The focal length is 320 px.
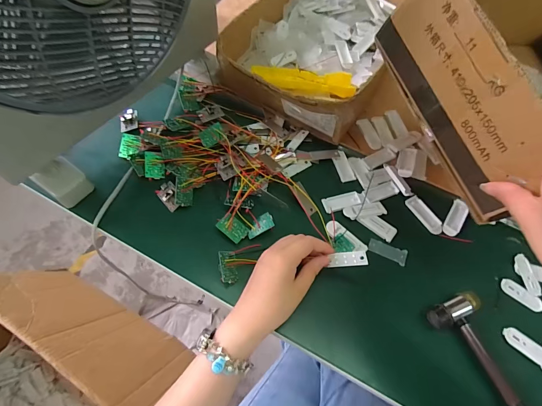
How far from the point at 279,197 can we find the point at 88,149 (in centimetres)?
26.6

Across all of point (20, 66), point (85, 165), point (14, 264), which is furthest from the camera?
point (14, 264)

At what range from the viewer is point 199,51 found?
513 mm

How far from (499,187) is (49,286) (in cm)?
83.3

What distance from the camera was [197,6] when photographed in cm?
46.6

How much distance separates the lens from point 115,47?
0.38 metres

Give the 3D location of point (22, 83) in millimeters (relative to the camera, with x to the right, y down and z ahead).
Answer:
(-246, -119, 314)

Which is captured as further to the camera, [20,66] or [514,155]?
[20,66]

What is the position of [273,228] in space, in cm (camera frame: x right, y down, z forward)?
(0.3, 3.3, 40.7)

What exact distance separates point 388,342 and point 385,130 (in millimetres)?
307

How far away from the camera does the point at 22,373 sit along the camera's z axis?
79.1 centimetres

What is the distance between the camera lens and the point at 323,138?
1.559 feet

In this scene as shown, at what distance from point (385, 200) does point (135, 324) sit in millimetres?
633

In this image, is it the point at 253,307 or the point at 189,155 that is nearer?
the point at 253,307

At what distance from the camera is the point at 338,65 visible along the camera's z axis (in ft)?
1.76

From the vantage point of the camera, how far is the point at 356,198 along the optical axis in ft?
1.42

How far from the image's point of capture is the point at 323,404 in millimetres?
472

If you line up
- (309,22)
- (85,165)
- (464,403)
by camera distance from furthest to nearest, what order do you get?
(309,22) > (85,165) > (464,403)

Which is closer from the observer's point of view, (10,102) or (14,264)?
(10,102)

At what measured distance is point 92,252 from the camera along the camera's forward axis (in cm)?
114.1

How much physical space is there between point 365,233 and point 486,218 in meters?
0.17

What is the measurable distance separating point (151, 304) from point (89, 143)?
30.05 inches

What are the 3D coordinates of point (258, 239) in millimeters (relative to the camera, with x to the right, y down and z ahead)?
(-16, 46, 402)
